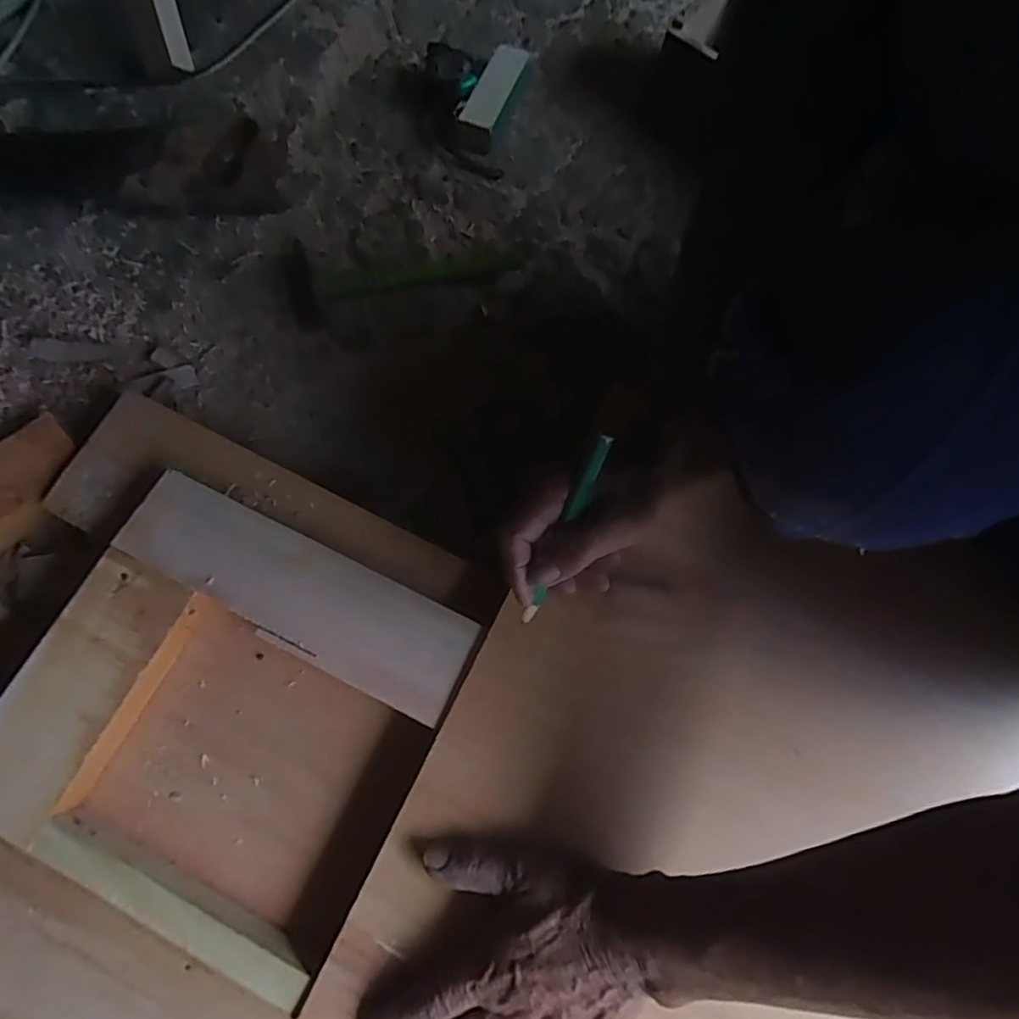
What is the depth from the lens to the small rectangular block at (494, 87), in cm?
66.5
